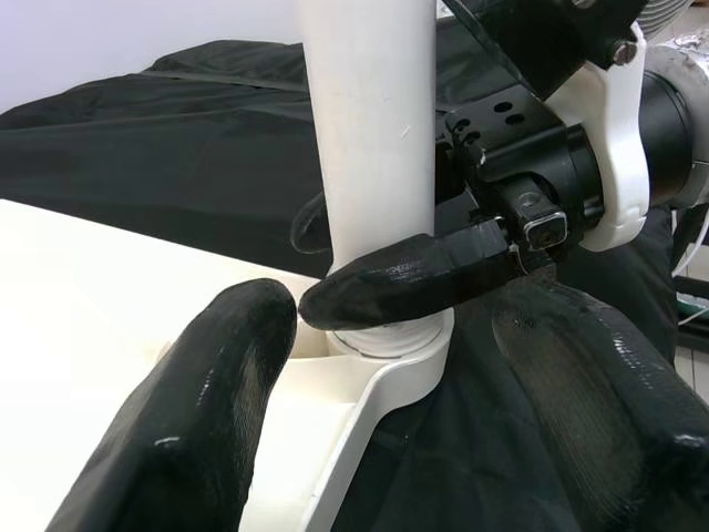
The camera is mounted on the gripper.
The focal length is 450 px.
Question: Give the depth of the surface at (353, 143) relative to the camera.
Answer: 13.2 cm

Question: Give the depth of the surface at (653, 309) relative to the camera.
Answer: 22.0 cm

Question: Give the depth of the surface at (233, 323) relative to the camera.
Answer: 7.4 cm

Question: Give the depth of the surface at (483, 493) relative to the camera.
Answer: 16.1 cm

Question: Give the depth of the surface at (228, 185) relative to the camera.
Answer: 31.1 cm

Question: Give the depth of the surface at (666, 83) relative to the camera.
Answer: 13.9 cm

